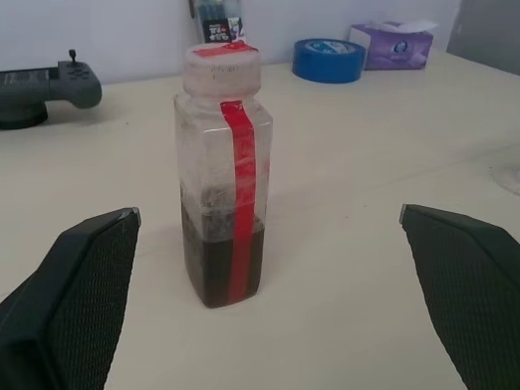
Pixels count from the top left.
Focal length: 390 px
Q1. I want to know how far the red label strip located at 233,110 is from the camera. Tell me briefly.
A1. Around 19.2cm.

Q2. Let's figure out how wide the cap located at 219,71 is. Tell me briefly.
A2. About 3.7cm across.

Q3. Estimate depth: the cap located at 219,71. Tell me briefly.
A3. Maybe 18.2cm.

